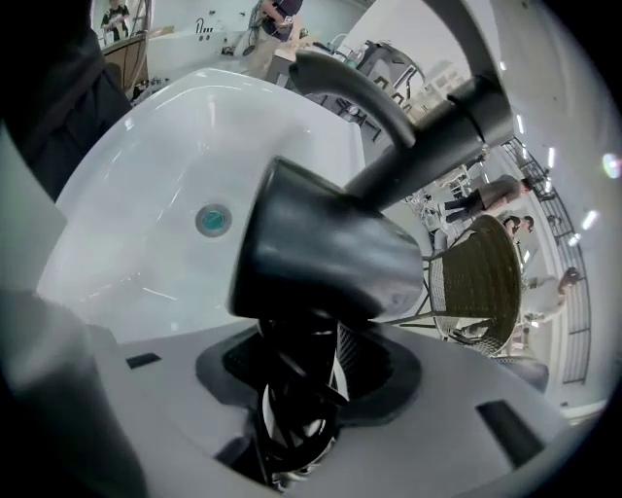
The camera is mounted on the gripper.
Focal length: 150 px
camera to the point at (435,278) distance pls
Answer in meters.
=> 0.470 meters.
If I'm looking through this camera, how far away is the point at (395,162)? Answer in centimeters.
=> 9.4 centimeters.
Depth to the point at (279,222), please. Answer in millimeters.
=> 66 millimeters.
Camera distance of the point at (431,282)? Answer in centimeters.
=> 48.1 centimeters.
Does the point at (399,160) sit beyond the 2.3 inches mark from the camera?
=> Yes.
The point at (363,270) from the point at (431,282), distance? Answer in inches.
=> 24.4 inches.
